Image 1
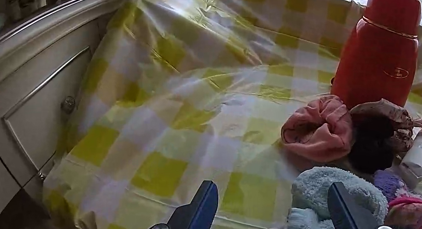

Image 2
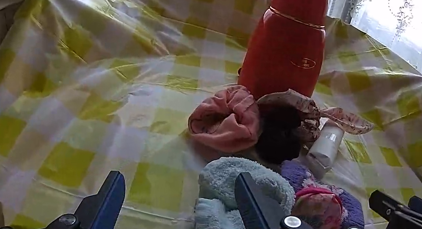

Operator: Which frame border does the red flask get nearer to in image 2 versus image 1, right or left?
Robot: left
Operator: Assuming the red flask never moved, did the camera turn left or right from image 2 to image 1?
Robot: left
